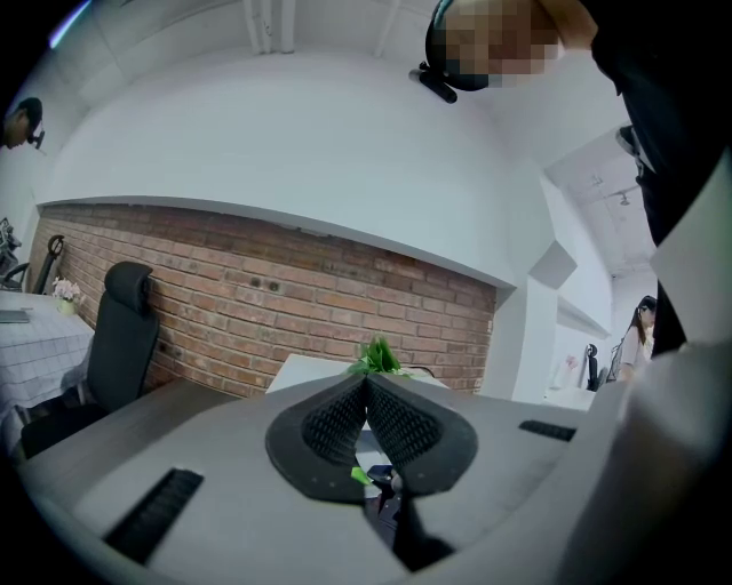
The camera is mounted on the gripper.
In three-dimensional space, how far apart are the surface at (363, 259) and the brick wall @ (263, 297)? Round it.
=> 39 cm
From the camera, how far is the brick wall @ (263, 297)? Round it.
=> 55 cm
Which is the more distant of the surface at (359, 238) and the surface at (467, 322)?
=> the surface at (467, 322)
